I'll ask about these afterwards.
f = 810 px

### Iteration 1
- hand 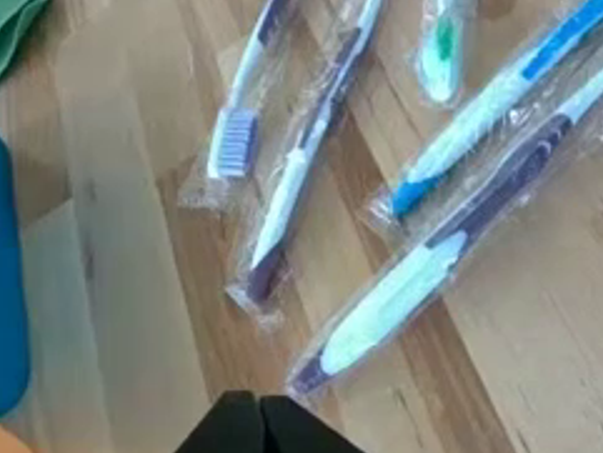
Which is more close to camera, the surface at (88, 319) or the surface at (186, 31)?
surface at (88, 319)
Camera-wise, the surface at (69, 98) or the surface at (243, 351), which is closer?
surface at (243, 351)
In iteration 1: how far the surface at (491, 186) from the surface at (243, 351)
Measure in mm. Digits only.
100
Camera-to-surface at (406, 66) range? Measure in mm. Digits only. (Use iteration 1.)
323

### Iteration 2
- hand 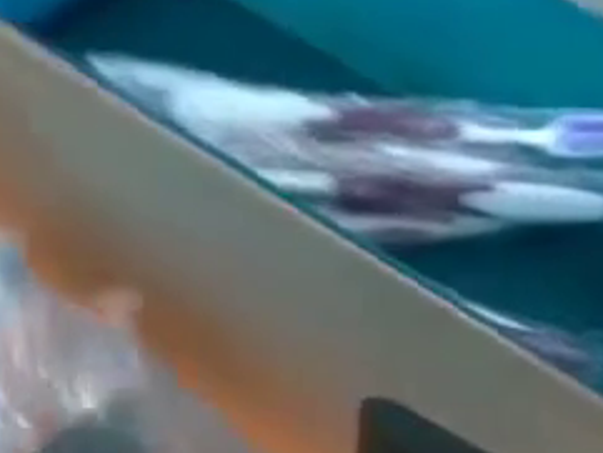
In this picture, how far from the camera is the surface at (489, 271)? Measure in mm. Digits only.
315
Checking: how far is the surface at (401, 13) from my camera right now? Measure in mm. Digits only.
360
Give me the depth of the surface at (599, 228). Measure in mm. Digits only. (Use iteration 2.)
353
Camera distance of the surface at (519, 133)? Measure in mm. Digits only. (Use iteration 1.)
284

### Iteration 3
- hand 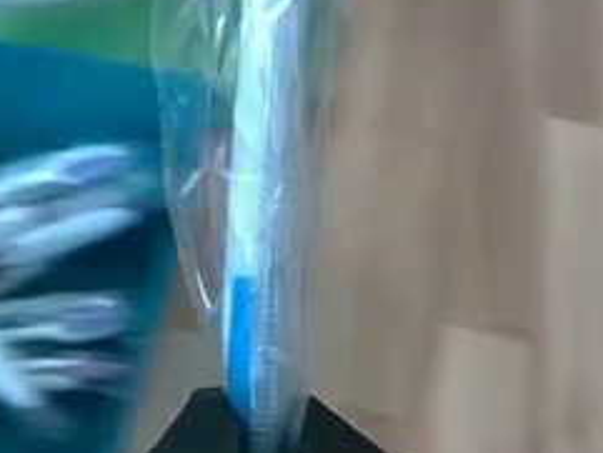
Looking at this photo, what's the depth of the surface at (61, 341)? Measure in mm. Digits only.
315
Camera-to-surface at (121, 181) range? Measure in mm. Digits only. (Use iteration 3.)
346
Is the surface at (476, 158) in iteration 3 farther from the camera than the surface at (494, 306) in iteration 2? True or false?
true
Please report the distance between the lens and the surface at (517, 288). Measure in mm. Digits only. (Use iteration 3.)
382
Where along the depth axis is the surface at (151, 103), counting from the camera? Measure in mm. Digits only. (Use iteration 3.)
347
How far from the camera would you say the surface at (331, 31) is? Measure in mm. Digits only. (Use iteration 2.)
376
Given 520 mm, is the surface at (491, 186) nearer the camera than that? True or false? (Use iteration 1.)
true
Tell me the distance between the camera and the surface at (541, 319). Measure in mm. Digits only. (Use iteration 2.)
306
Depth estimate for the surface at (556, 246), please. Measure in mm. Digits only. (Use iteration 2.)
340
